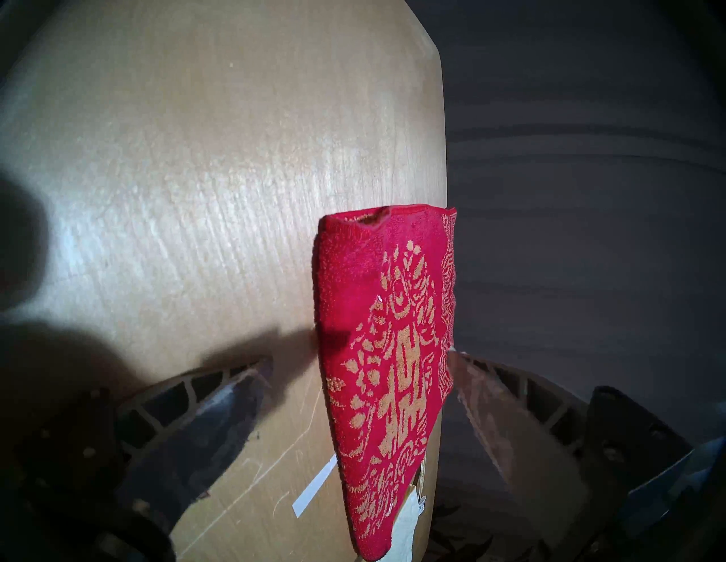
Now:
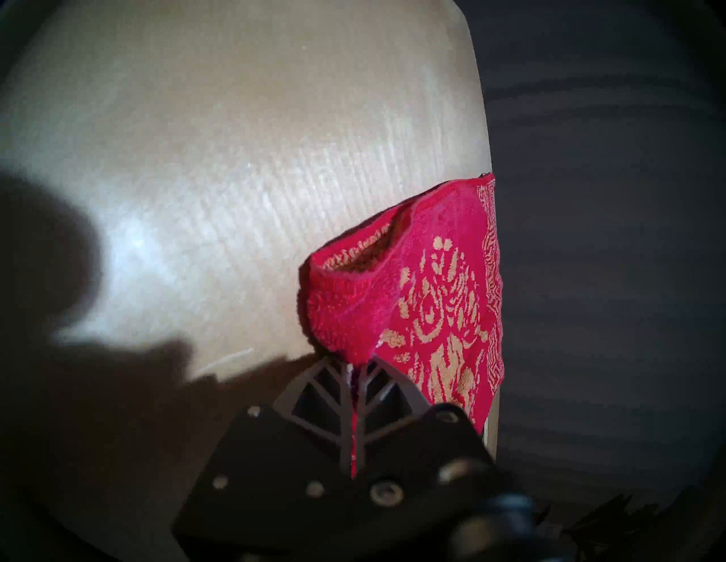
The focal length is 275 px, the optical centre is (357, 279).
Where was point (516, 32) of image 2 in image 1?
[492, 73]
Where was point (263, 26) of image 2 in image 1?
[185, 38]
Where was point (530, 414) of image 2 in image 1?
[473, 444]
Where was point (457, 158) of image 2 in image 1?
[408, 194]
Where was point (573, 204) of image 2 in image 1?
[525, 244]
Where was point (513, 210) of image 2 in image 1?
[468, 245]
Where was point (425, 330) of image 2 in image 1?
moved
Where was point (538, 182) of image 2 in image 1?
[494, 221]
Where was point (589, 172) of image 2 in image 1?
[544, 216]
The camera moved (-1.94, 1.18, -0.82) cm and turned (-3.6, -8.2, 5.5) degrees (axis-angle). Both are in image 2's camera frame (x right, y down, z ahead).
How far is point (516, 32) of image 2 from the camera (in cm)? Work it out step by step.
Match in image 1: (492, 73)
Lens distortion: too large to triangulate
Depth: about 63.0 cm
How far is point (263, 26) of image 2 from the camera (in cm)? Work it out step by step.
Match in image 1: (185, 38)
Lens distortion: too large to triangulate
Depth: about 8.1 cm
